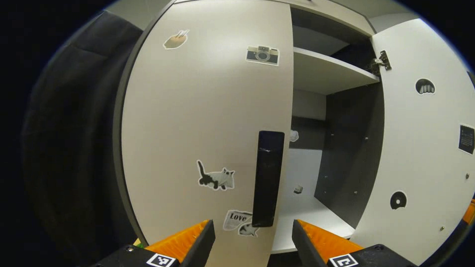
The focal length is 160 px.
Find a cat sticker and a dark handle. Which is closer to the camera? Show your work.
Cat sticker: at (218, 180), depth ≈ 20.3 cm
Dark handle: at (271, 137), depth ≈ 16.8 cm
Compare the depths: 16.8 < 20.3
Answer: dark handle
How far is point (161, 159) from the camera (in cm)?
18.5
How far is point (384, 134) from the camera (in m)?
0.260
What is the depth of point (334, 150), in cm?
45.8
